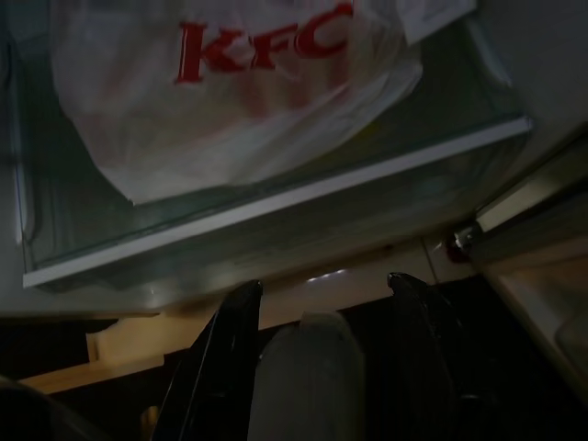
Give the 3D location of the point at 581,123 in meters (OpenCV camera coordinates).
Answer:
(0.161, -0.053, 0.207)

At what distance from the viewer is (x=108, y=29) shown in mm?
184

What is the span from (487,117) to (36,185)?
346mm

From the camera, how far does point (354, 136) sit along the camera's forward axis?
260mm

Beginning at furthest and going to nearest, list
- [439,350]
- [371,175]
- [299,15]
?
[371,175]
[299,15]
[439,350]

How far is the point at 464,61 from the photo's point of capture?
0.262m

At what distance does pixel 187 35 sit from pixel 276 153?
0.090m

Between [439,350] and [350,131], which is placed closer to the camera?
[439,350]

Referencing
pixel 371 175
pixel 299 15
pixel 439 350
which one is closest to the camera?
pixel 439 350

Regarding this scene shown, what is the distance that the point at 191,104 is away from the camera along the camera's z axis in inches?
8.32

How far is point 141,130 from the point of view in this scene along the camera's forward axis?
0.223 meters

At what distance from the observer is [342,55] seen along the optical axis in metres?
0.207

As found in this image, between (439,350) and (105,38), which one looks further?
(105,38)

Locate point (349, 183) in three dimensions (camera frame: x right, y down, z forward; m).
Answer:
(0.038, -0.024, 0.254)

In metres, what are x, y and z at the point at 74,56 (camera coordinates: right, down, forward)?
(-0.116, -0.085, 0.193)

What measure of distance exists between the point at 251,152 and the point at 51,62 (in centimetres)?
12.0

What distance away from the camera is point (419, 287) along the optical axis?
0.097 metres

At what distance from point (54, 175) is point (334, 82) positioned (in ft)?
0.773

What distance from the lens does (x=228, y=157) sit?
0.804ft

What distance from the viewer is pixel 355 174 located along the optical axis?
25.5cm

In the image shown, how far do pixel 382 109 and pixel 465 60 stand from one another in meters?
0.080

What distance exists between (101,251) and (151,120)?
11.2cm

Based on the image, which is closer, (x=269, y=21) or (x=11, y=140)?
(x=269, y=21)
